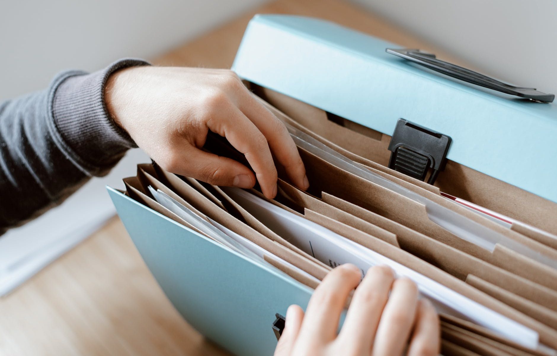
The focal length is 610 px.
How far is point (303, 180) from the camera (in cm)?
46.4
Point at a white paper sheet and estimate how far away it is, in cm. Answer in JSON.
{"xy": [367, 259], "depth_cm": 38.4}
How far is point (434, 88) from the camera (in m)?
0.455
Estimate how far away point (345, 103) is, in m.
0.493
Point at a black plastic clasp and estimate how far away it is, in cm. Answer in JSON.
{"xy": [417, 150], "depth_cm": 46.5}
